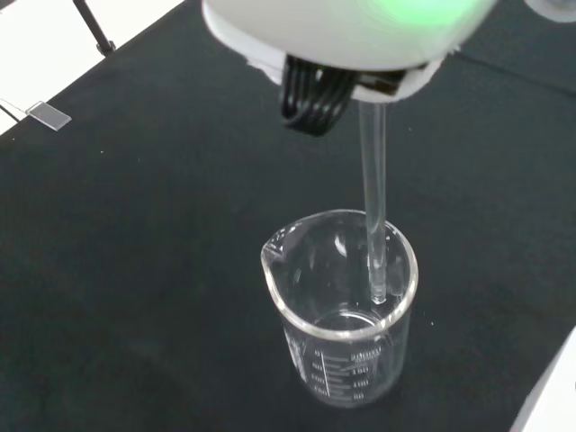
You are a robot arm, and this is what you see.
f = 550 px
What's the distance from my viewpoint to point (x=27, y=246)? 39.8 centimetres
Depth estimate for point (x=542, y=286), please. 33.1 centimetres
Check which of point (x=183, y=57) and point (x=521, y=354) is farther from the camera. point (x=183, y=57)
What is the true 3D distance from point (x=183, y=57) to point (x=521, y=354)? 38.3 centimetres
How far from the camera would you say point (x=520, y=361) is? 30.5 centimetres
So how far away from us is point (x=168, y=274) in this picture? 36.9 centimetres
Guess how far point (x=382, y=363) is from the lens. 26.0 centimetres
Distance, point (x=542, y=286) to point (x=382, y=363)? 13.1 centimetres
